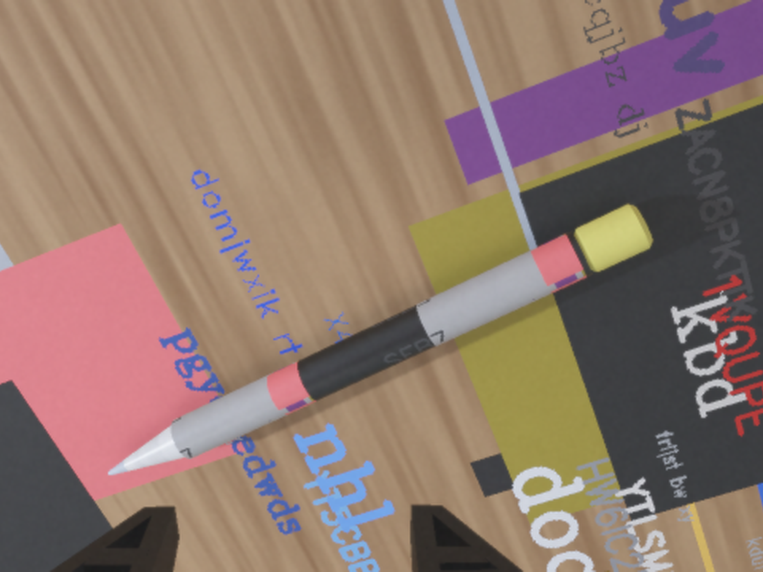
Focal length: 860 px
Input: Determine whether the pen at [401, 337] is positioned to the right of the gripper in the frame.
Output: Yep
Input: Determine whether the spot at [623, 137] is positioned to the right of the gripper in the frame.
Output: Yep
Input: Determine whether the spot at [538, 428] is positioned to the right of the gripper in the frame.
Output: Yep
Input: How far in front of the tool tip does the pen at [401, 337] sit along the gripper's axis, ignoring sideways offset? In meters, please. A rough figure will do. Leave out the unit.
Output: 0.05
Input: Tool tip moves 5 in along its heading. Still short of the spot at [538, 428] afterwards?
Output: Nope
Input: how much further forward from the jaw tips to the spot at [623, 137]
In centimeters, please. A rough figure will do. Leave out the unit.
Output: 6
